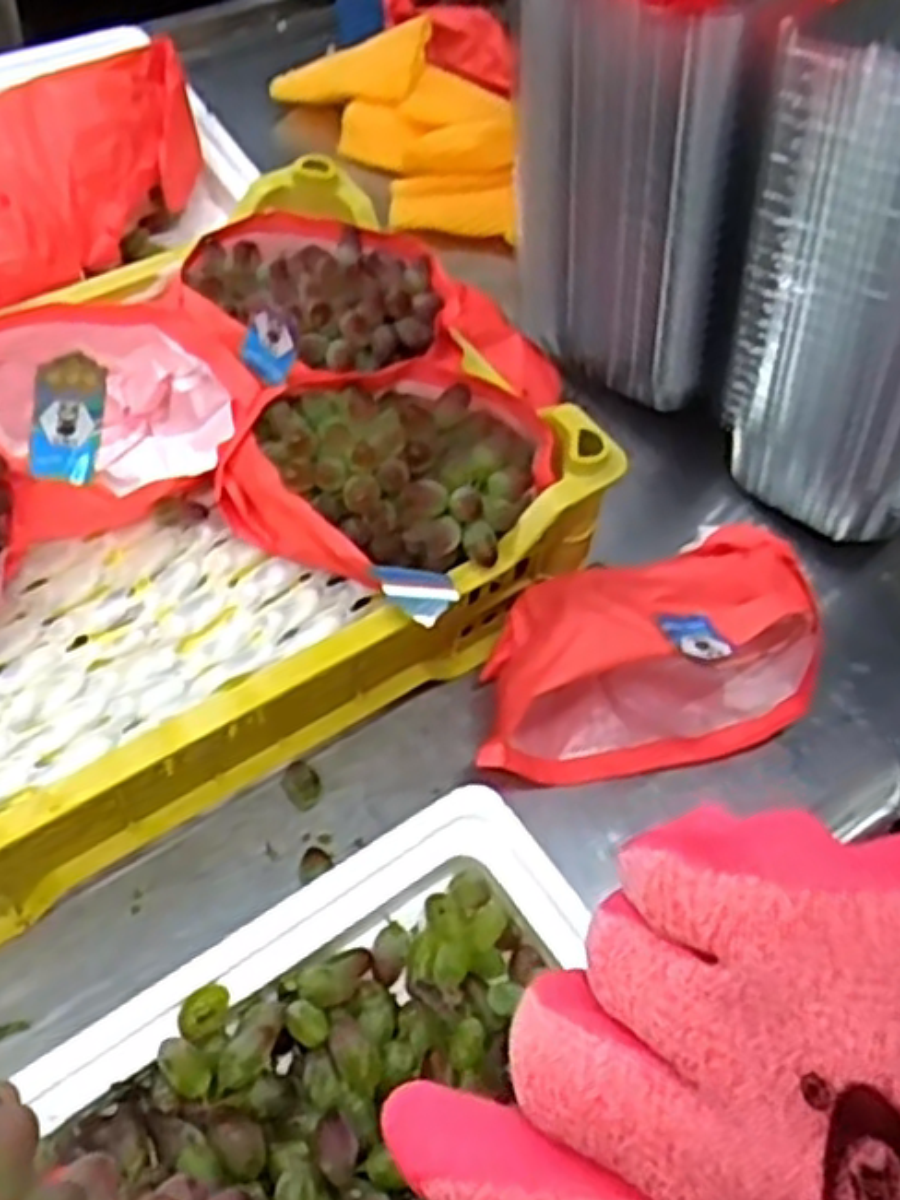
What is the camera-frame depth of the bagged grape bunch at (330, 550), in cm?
59.9
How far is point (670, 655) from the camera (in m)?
0.560
